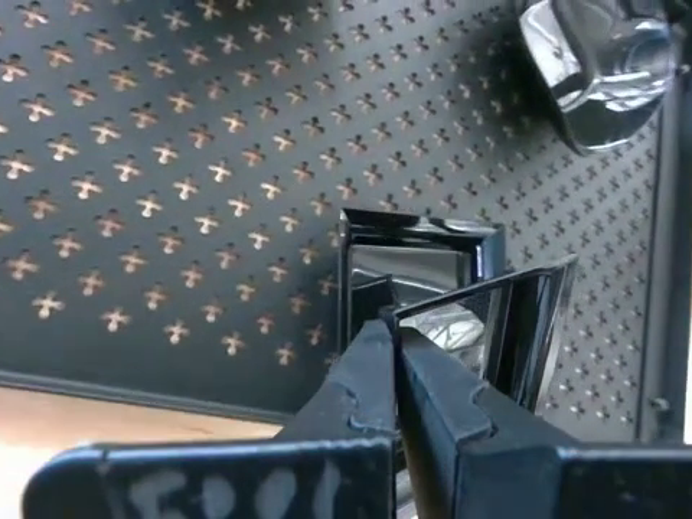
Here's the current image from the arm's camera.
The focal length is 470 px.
what is distance of the spot at pixel (46, 265) to the camera
about 119 mm

Compute the depth of the spot at pixel (340, 273) in camera coordinates.
about 148 mm

how far away is the spot at pixel (48, 54) from the camera in this shot
about 124 mm

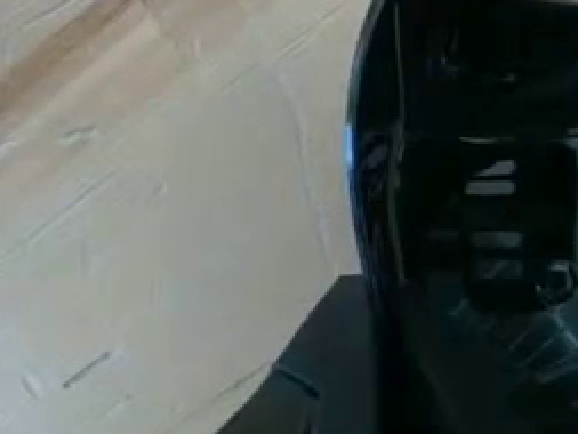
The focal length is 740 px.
what is distance of the spot at pixel (220, 21) to the camera
about 112 mm

Compute the depth of the spot at pixel (5, 117) in camera coordinates.
about 114 mm

how far away is the spot at pixel (46, 76) from the camera in this shot
about 113 mm

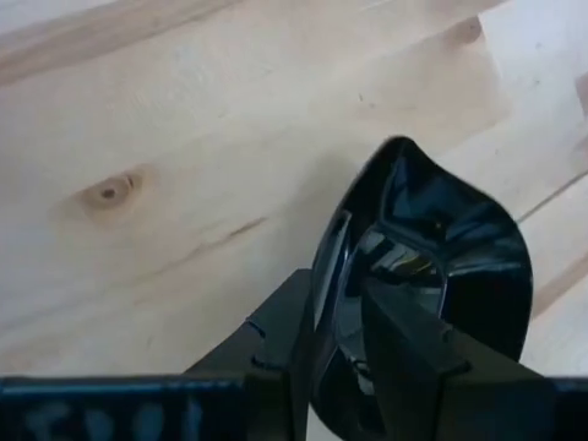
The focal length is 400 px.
what is distance of the spot at pixel (132, 260) to the camera
about 116 mm

Compute the depth of the spot at pixel (186, 259) in camera coordinates.
about 121 mm

how far away is the spot at pixel (516, 107) from the camera in this shot
about 167 mm

